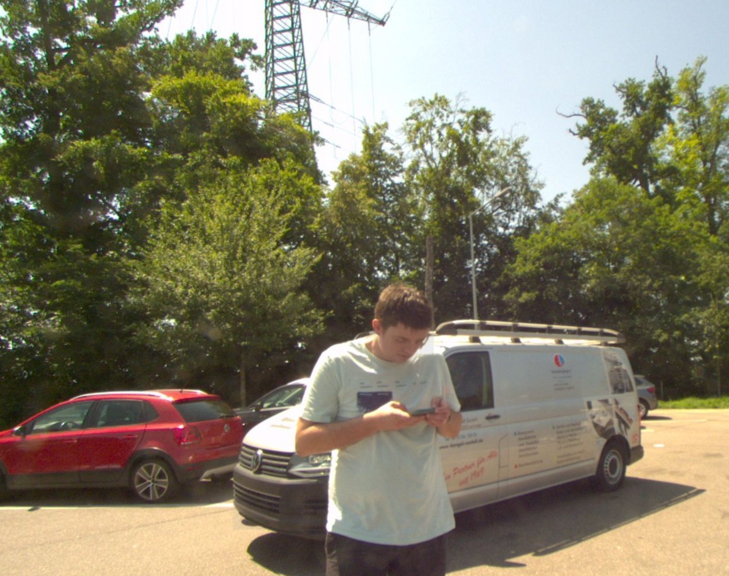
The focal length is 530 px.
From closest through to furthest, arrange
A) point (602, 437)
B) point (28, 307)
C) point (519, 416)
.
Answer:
1. point (519, 416)
2. point (602, 437)
3. point (28, 307)

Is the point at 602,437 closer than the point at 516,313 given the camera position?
Yes

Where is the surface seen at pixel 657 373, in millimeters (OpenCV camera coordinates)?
(16372, 4485, 26560)

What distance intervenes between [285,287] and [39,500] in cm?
1061

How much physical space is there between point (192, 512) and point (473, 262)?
24.9 metres

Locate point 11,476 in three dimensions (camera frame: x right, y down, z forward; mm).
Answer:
(-4542, 2569, 7853)

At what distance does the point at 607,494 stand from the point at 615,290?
22.2 meters

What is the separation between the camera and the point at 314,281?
82.9 feet

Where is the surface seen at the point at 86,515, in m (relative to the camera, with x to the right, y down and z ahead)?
(-3.57, 3.04, 7.54)

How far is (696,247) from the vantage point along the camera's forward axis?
91.0 ft

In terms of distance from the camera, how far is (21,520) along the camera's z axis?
7474mm

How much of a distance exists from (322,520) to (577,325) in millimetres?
27583

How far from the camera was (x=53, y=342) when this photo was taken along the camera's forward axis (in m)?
21.6

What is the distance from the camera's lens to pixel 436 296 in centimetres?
2872

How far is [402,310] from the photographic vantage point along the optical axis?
998 inches

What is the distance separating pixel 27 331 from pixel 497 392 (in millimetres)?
21210

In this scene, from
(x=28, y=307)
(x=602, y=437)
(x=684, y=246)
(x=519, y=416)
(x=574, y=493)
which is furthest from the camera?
(x=684, y=246)

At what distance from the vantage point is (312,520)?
1.84m

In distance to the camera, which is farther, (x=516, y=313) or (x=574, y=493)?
(x=516, y=313)

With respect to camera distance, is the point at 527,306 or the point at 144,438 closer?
the point at 144,438

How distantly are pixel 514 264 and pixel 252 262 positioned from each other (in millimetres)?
14634

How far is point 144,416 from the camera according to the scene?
7503 mm

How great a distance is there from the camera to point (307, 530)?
1.84 meters
